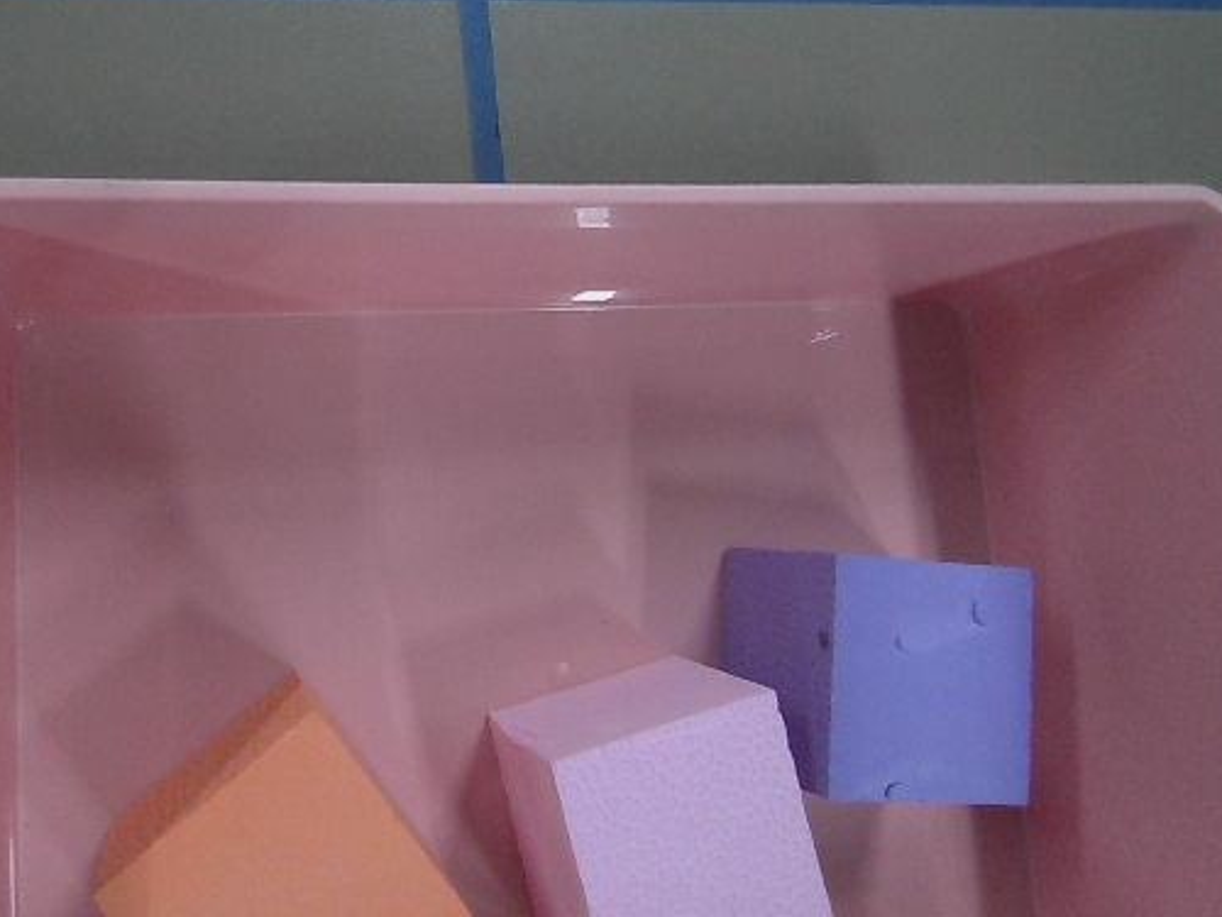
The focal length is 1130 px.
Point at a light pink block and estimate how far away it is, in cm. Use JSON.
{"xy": [646, 776], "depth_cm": 27.1}
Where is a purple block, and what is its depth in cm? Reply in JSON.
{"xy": [895, 659], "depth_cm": 29.5}
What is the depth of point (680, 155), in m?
0.374
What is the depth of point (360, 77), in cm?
35.3
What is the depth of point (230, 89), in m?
0.343
